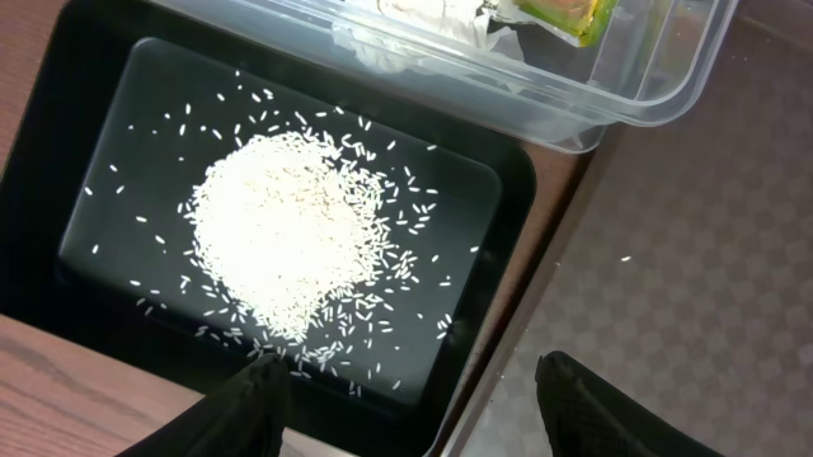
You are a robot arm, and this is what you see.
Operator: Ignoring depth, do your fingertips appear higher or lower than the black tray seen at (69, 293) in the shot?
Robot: Lower.
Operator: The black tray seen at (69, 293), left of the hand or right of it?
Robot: Left.
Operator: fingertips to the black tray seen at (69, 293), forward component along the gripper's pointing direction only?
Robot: 14.5 centimetres.
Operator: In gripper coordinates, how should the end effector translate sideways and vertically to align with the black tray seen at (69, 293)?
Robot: Left 21.7 centimetres, then down 8.0 centimetres.
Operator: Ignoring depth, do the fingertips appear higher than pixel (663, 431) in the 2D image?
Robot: Yes.
